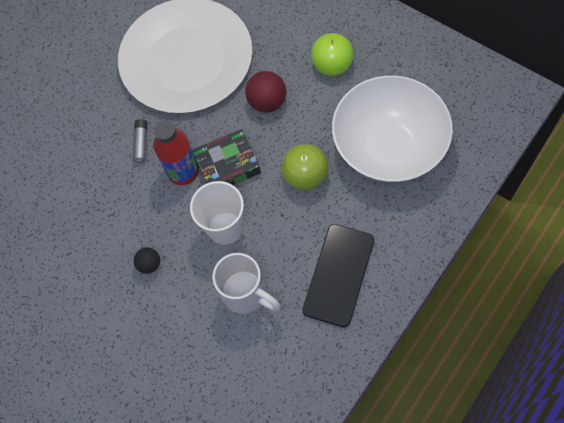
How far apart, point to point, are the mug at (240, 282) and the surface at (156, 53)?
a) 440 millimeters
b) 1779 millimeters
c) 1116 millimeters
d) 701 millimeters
a)
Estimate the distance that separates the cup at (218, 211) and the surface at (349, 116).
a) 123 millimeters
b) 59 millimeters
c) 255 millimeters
c)
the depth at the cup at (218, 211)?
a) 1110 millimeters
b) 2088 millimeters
a)
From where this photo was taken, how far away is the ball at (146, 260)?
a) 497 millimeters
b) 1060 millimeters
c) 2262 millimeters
b)
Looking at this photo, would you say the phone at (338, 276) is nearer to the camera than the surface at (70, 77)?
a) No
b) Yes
b)
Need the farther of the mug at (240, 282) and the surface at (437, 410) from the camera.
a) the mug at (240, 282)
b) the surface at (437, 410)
b)
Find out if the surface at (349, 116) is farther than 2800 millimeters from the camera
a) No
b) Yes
a)
